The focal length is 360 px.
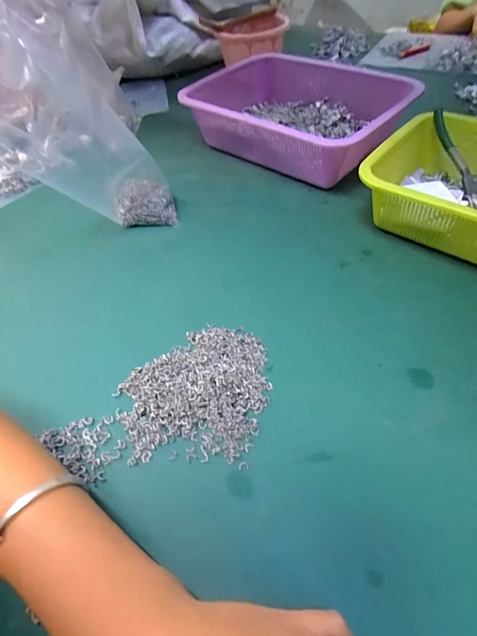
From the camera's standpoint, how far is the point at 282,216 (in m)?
0.454

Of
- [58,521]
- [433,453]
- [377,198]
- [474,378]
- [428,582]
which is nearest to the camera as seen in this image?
[58,521]

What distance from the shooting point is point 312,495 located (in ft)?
0.813

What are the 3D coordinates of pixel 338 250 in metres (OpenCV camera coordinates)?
(0.114, -0.076, 0.403)

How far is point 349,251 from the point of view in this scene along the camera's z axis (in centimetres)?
40.0

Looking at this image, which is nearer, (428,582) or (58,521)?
(58,521)

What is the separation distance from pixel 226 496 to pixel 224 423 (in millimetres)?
51

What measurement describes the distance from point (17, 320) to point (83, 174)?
0.245 m

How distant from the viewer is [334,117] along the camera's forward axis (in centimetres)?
52.6

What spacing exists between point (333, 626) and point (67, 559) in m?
0.138

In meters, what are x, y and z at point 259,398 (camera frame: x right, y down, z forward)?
(0.018, 0.067, 0.296)

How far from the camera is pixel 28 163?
0.586 meters

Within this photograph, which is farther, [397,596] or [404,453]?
[404,453]

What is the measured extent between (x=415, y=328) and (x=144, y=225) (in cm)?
34.0

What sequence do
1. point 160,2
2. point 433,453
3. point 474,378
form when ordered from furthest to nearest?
point 160,2, point 474,378, point 433,453

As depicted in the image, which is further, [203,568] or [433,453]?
[433,453]

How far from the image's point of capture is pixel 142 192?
0.452 meters

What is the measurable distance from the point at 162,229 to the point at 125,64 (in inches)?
19.09

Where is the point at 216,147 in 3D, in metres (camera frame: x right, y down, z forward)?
(-0.034, -0.261, 0.545)

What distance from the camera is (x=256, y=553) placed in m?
0.230

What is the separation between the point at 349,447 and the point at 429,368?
106 millimetres

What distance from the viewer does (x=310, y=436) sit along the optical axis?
0.274 meters

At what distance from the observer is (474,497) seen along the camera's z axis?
239 mm
